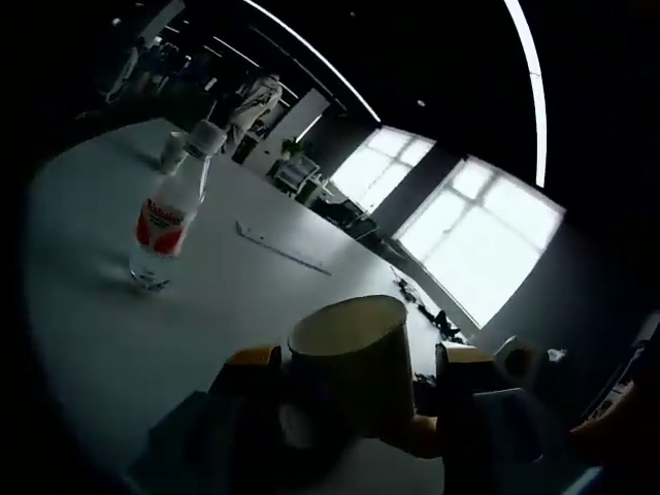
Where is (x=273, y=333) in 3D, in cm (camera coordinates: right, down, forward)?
(-10.6, 10.6, 26.8)

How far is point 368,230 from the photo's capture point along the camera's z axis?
2213 mm

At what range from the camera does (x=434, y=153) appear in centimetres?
315.8

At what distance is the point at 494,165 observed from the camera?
241.6 cm

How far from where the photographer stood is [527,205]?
2.006 m

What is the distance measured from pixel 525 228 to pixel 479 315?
46.05 inches

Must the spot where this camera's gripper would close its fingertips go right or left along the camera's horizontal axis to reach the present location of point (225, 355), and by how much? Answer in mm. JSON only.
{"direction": "left", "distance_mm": 131}

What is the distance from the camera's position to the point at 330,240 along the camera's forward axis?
91.5 centimetres

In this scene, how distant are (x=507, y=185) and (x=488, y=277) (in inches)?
52.06

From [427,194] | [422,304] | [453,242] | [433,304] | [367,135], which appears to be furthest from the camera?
[367,135]

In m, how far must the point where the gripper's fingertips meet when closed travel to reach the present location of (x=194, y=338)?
0.167

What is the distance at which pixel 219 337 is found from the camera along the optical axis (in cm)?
19.4

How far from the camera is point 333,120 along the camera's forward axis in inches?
213.37

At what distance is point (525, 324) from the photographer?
1.598 m

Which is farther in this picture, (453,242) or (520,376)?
(453,242)

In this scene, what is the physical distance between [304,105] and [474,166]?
4286mm

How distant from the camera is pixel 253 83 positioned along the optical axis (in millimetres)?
1607

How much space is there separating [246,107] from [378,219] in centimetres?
244.8

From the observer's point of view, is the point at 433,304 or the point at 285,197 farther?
the point at 433,304

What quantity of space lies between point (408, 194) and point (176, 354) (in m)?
3.368

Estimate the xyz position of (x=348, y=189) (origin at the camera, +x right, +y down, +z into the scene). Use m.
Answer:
(-0.077, -1.263, 4.076)

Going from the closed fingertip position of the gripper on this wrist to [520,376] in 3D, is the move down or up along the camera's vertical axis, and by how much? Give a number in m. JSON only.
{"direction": "down", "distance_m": 0.055}

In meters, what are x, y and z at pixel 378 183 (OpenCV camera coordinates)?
(0.474, -1.265, 3.689)

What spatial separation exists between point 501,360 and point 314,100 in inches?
237.80

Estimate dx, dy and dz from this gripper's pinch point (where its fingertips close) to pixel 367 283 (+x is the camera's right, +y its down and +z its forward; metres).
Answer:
(0.061, 0.054, 0.683)

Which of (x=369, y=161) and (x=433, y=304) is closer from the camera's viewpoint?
(x=433, y=304)

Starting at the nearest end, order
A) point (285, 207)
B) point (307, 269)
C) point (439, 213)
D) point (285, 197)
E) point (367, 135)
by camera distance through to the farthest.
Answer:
1. point (307, 269)
2. point (285, 207)
3. point (285, 197)
4. point (439, 213)
5. point (367, 135)
